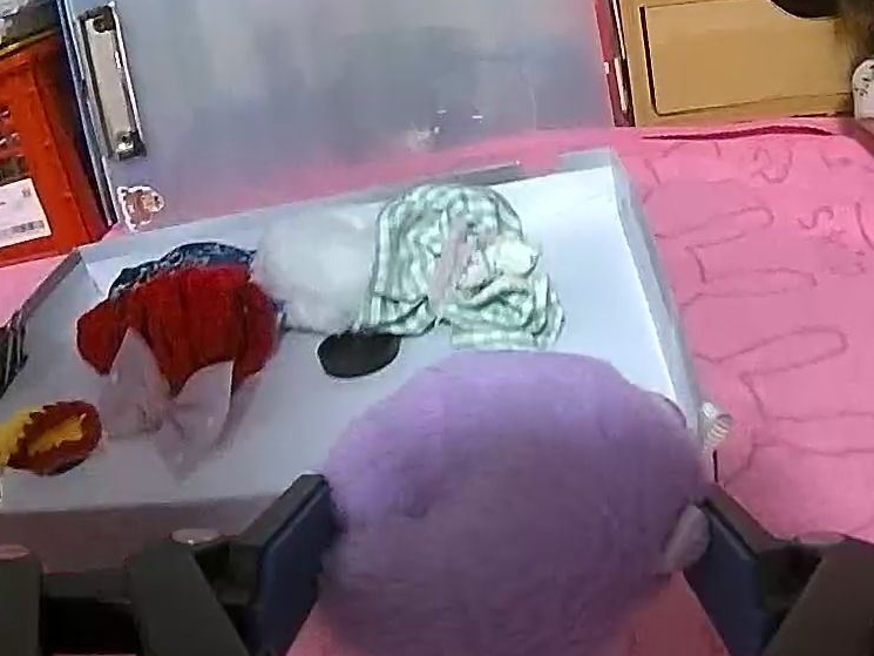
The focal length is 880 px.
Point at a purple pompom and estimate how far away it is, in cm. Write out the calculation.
Pixel: (507, 514)
Edges: (340, 537), (696, 546)
Apparent size = sqrt((696 - 340)**2 + (546 - 537)**2) = 356 px
Physical size ~ 5.2 cm
Depth = focal length * physical size / apparent size = 880 * 5.2 / 356 = 12.9 cm
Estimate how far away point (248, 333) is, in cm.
35.2
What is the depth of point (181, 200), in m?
0.522
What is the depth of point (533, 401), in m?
0.133
